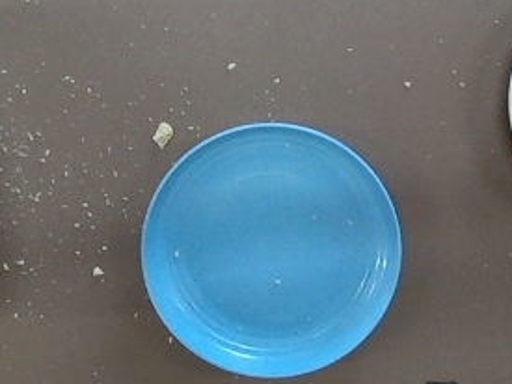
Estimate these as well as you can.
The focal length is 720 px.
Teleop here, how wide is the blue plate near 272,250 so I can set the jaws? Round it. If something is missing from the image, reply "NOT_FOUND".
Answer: 20 cm
